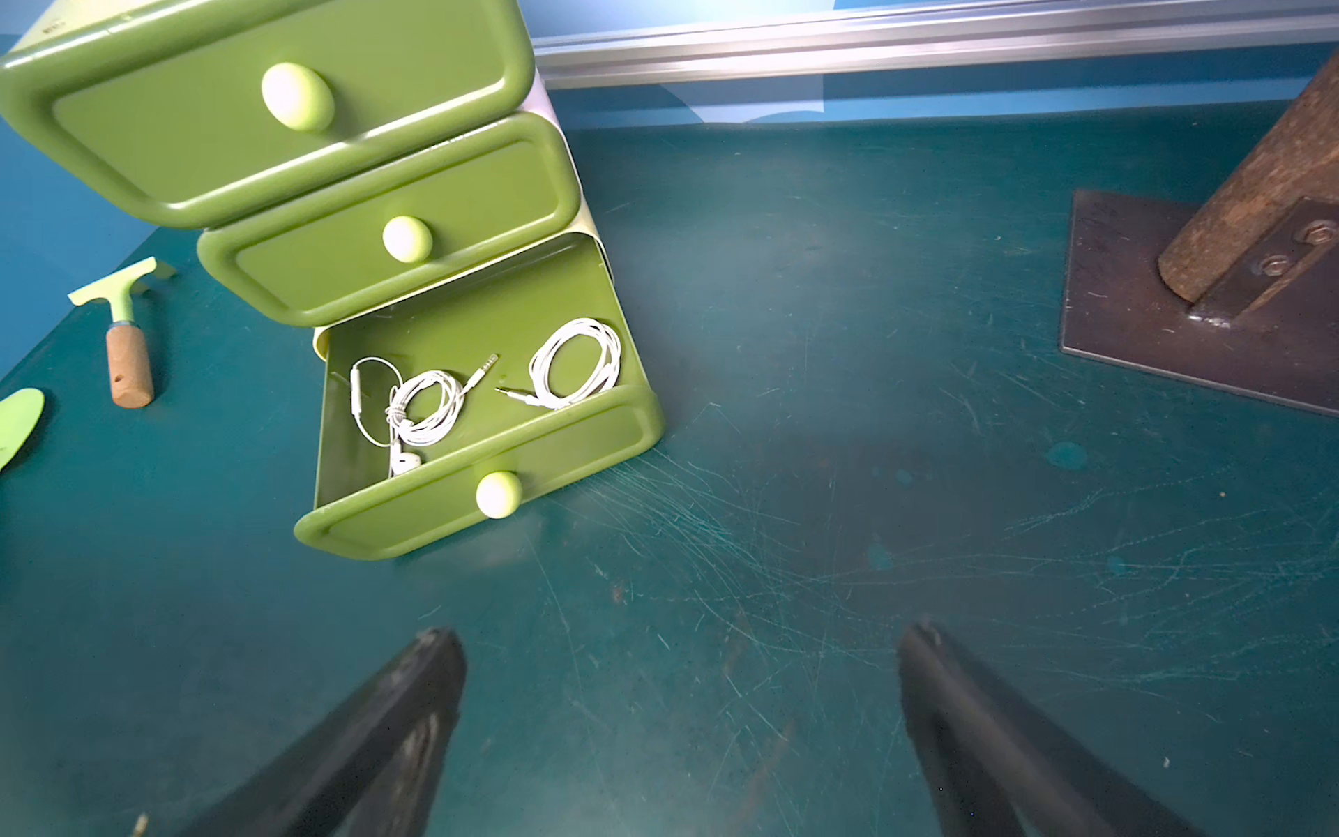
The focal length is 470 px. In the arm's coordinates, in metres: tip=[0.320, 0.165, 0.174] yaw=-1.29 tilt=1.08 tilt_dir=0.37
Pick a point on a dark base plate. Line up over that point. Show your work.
Dark base plate: at (1160, 304)
Spot straight below the gripper: (724, 716)
Error right in the image ≈ 0.292 m
Error up in the image ≈ 0.207 m
Image right, in the arm's axes = (cos(yaw), sin(yaw)) = (cos(-1.29), sin(-1.29)) = (0.277, -0.961)
Image up, in the arm's axes = (-sin(yaw), cos(yaw)) = (0.961, 0.277)
Move = error right × image right + error up × image up = 0.292 × (0.277, -0.961) + 0.207 × (0.961, 0.277) = (0.280, -0.223) m
Target = tip + move = (0.320, 0.165) + (0.280, -0.223) = (0.600, -0.058) m
Length of the move = √(0.280² + (-0.223)²) = 0.358 m
Lined up before moving (within 0.02 m)? 0.358 ≥ 0.02, so no
